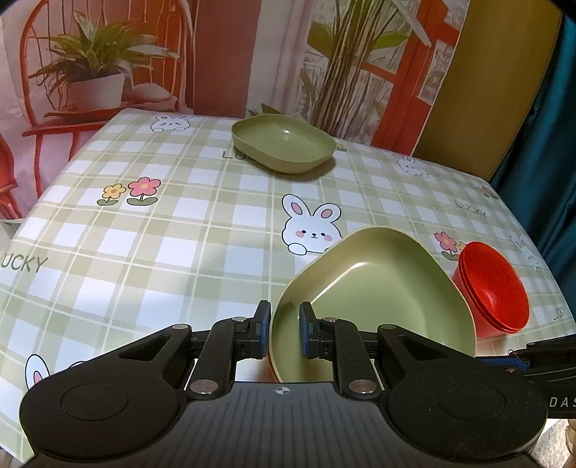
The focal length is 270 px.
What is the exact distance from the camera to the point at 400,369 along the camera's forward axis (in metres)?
0.07

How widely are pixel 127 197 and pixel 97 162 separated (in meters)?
0.12

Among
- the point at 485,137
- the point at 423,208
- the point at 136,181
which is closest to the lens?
the point at 136,181

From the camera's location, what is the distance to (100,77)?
1.242 ft

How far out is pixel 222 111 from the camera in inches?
20.26

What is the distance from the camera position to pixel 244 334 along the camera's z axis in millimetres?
103

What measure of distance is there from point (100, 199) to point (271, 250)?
0.709ft

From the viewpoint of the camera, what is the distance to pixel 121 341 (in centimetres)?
17.6

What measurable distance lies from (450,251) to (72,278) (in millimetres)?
460

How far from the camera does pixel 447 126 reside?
53.2 cm

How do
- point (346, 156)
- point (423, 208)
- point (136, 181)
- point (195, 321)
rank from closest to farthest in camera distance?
point (195, 321), point (136, 181), point (423, 208), point (346, 156)

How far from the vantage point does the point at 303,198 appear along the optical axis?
0.34 m

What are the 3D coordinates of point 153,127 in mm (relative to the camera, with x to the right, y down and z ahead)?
(-227, -201, 402)

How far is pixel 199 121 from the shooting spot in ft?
1.46

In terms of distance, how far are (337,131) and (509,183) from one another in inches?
21.09

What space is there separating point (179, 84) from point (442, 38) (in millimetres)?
550

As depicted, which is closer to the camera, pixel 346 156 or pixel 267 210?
pixel 267 210

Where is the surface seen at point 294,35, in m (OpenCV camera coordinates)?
(0.020, -0.377, 0.384)

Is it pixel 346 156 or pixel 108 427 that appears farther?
pixel 346 156

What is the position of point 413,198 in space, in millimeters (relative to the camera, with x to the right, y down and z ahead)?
(215, -73, 404)

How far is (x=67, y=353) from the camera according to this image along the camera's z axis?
0.15 meters

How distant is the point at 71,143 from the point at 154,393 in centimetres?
69.4
